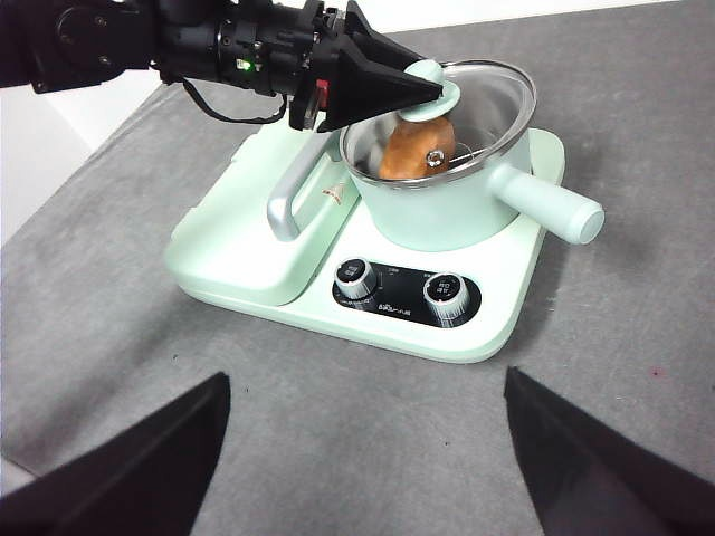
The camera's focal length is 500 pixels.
How far is the surface at (181, 407) from where the picture was taken? A rough figure will do.
10 centimetres.
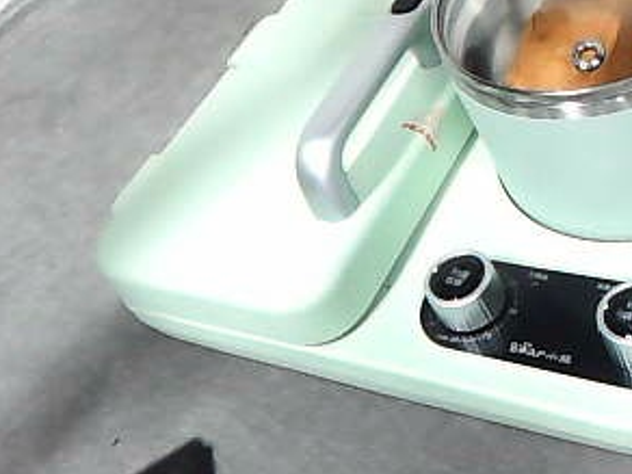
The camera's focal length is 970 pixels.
How far is the steamer at (624, 143) from where the picture was taken? A rough figure will do.
38 centimetres.
